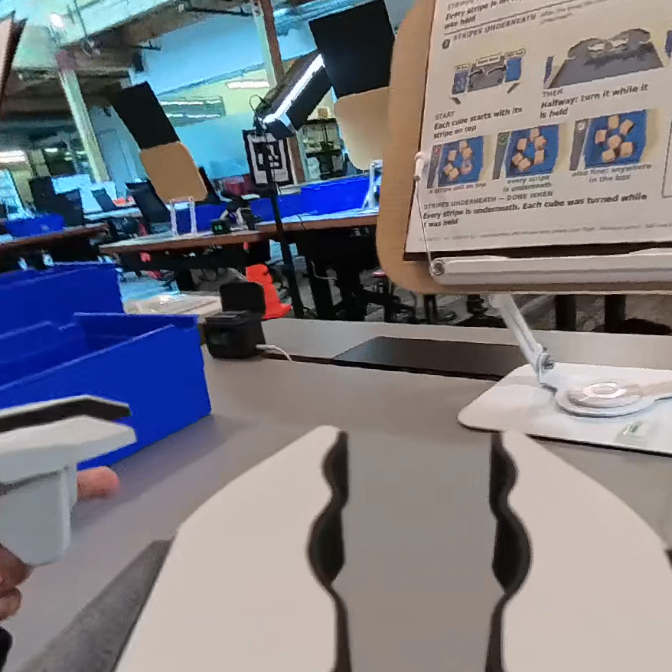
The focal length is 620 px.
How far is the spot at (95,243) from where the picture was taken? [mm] ~4884 millimeters
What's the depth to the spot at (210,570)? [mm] ~87 millimeters
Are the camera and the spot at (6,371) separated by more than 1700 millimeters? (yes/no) no
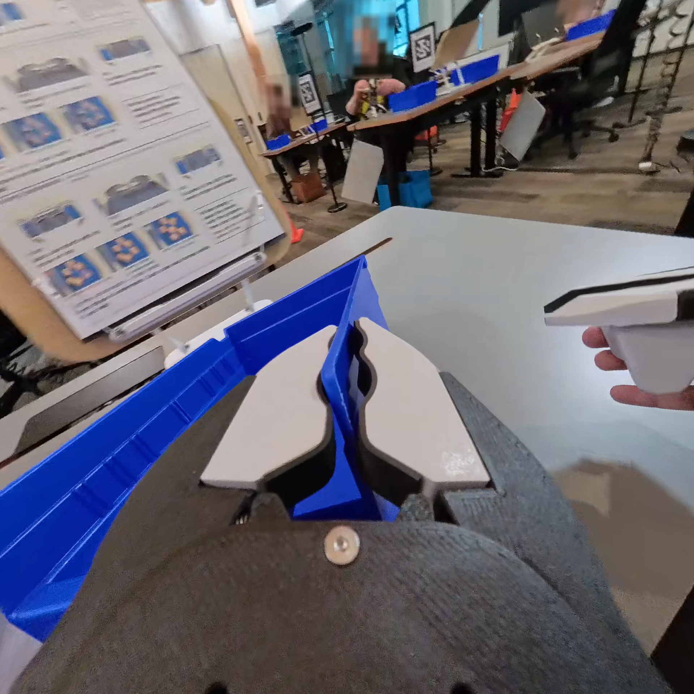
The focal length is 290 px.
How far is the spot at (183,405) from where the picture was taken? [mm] ~271 millimeters
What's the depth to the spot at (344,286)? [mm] ~335 millimeters
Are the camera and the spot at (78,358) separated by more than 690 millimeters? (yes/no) no
